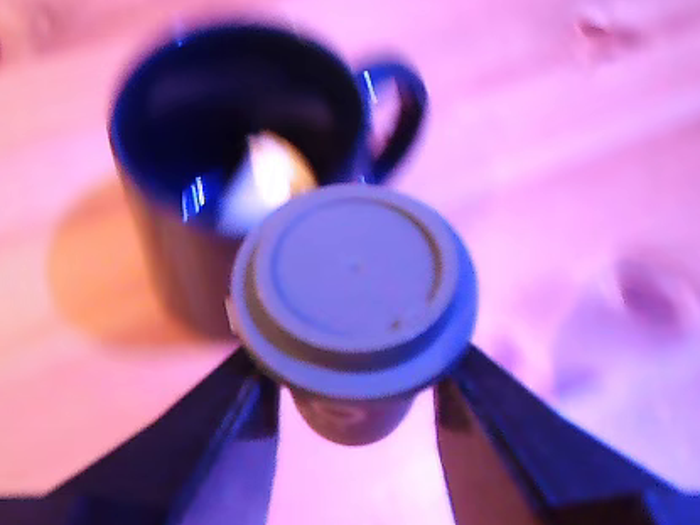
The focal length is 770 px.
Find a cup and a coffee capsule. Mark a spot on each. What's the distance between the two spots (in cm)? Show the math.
Cup: at (218, 140), depth ~ 30.4 cm
Coffee capsule: at (355, 287), depth ~ 10.6 cm
Gap in the image plane ~ 5.3 cm
Depth gap = 30.4 - 10.6 = 19.8 cm
Distance = sqrt(gap in the image plane**2 + depth gap**2) = sqrt(5.3**2 + 19.8**2) = 20.5 cm
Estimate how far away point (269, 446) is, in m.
0.118
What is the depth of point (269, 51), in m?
0.267
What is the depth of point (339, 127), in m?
0.263
